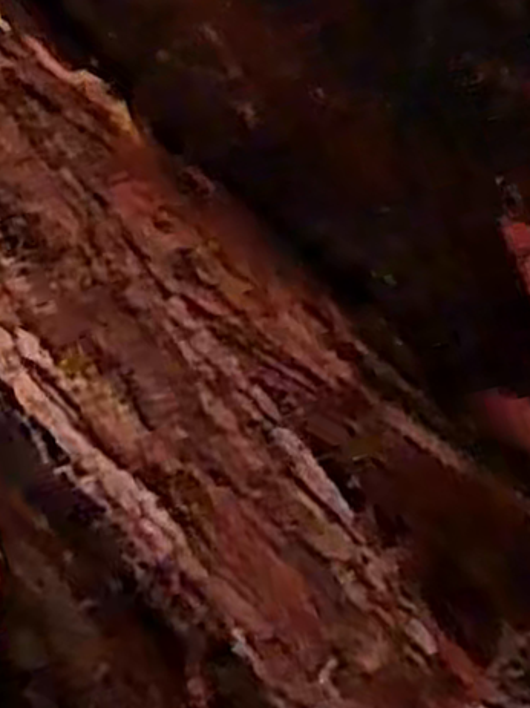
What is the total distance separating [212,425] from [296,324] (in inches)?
2.93

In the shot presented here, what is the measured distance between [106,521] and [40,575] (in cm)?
3.0

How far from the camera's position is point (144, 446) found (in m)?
0.400

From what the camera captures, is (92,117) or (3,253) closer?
(3,253)

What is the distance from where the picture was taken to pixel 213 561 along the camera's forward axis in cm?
40.1

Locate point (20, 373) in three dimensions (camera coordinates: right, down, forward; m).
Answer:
(-0.085, 0.007, 0.402)

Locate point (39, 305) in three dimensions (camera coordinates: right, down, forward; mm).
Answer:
(-79, -17, 402)

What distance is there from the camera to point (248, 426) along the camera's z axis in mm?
414

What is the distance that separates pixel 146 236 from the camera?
43.5cm

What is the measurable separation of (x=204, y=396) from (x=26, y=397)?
6.2 cm

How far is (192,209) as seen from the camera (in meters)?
0.470

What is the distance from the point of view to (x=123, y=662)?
0.401 m

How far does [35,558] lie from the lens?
16.08 inches

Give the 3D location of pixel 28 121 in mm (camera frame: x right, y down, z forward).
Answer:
(-90, -87, 427)

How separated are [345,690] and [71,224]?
0.180 metres

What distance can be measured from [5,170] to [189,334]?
8.9cm

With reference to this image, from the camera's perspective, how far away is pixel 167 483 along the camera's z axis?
1.310 feet

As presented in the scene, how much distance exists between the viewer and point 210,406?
1.340 feet

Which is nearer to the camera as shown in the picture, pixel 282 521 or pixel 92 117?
pixel 282 521

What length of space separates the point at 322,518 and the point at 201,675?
64 mm
